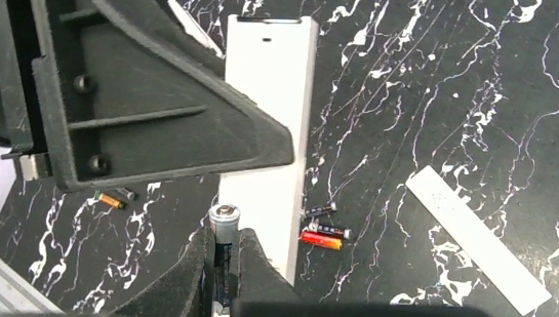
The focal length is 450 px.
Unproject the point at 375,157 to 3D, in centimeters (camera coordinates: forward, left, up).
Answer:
(46.3, -9.8, 0.0)

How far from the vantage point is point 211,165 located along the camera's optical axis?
16.0 centimetres

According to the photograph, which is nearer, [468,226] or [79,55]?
[79,55]

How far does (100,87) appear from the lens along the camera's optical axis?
0.164 meters

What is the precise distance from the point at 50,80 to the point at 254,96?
0.072 m

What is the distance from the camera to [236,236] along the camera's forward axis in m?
0.132

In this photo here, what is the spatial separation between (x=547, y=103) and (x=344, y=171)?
0.635ft

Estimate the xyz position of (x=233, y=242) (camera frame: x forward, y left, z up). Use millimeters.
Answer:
(131, 14, -25)

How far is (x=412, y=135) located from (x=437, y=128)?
24mm

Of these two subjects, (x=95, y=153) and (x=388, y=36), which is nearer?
(x=95, y=153)

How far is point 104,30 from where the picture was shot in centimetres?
16.1

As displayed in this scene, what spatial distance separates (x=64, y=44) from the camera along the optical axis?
6.08 inches

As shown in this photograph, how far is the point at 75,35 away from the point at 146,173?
0.185ft

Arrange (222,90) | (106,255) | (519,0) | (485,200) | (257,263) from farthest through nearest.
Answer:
(106,255), (519,0), (485,200), (222,90), (257,263)

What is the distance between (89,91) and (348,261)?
34.1 cm

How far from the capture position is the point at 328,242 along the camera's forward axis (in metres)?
0.448

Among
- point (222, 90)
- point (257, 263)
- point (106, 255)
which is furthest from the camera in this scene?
point (106, 255)

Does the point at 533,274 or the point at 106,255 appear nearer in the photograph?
the point at 533,274

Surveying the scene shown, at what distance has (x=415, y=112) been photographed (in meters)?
0.462

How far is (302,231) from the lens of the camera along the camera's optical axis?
46.8cm

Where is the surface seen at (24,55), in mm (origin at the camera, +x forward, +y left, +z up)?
(157, 93, 37)

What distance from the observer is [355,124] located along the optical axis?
1.576 feet

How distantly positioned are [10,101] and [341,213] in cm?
35.3
